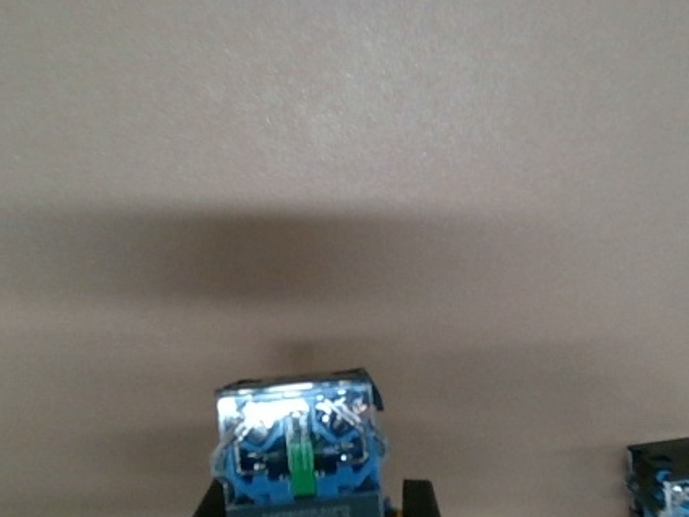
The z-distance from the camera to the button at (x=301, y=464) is 13 centimeters.
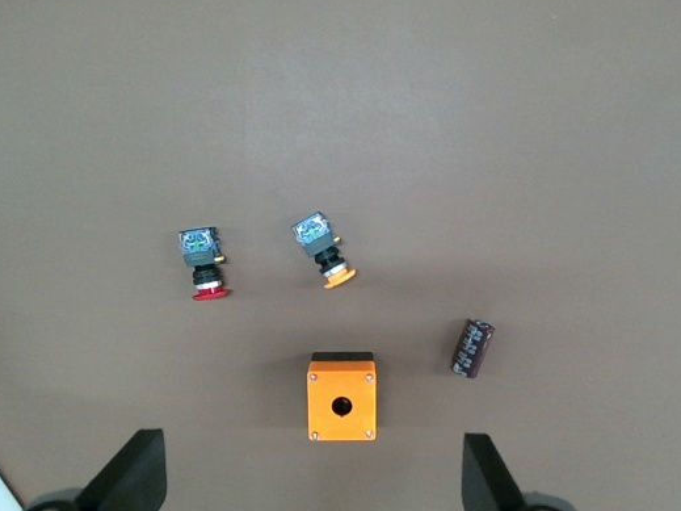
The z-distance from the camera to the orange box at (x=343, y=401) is 57 centimeters.
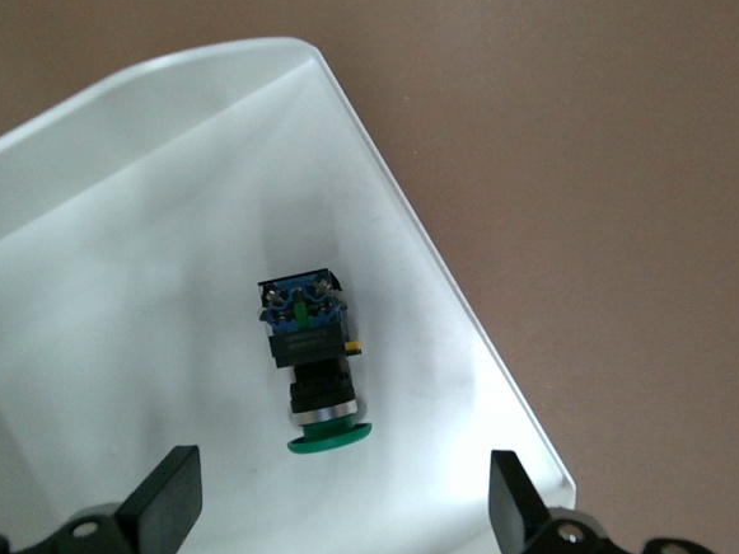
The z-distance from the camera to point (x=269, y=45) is 24 centimeters.
